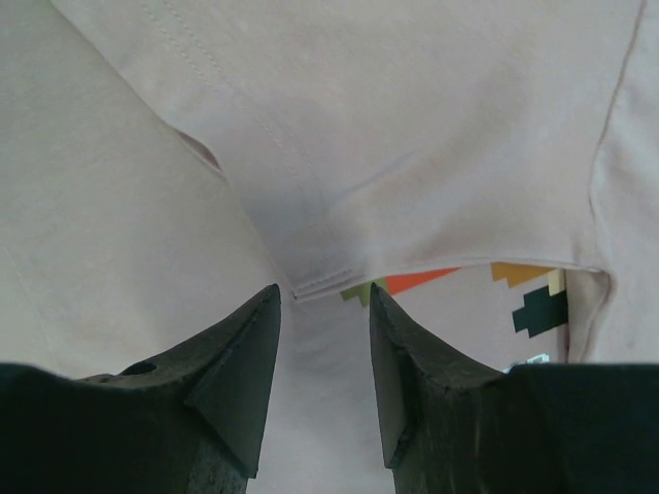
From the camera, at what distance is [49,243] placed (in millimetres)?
146

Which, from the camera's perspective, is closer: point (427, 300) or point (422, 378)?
point (422, 378)

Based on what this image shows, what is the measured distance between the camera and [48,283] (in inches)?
5.99

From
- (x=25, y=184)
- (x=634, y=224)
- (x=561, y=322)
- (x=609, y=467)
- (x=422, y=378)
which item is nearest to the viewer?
(x=609, y=467)

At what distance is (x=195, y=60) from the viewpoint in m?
0.129

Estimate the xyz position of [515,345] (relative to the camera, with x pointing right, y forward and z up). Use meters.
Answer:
(0.091, 0.206, -0.051)

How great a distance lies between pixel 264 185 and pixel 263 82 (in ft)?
0.116

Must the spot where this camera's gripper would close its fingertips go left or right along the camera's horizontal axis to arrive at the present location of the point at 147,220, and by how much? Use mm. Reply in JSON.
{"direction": "left", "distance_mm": 65}

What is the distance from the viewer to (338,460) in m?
0.216

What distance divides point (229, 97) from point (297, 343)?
0.349 feet

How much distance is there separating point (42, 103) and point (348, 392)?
0.170 metres

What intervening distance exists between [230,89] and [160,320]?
0.316ft

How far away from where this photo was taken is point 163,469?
59mm

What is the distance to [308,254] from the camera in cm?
16.5

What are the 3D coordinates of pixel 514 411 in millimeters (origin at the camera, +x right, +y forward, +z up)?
(15, 34, -14)

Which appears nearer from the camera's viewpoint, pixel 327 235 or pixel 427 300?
pixel 327 235

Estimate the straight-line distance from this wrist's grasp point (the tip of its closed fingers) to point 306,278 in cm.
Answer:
2.2

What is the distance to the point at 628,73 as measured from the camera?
0.153 m

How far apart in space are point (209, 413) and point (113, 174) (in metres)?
0.105

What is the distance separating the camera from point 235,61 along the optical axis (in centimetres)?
13.1

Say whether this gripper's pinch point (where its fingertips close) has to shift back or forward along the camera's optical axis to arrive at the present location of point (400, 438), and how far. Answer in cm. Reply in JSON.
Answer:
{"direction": "back", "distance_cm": 7.4}

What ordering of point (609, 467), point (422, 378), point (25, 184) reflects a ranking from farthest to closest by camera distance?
1. point (25, 184)
2. point (422, 378)
3. point (609, 467)

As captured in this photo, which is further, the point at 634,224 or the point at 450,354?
the point at 634,224

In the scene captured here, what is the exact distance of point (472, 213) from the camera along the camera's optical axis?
0.526 ft

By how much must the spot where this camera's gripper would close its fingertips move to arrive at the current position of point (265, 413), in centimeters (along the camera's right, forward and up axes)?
(-1.7, -2.5, -3.4)

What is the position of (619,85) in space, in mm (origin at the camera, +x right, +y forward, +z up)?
(108, 154, 61)

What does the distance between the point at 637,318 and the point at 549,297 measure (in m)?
0.056
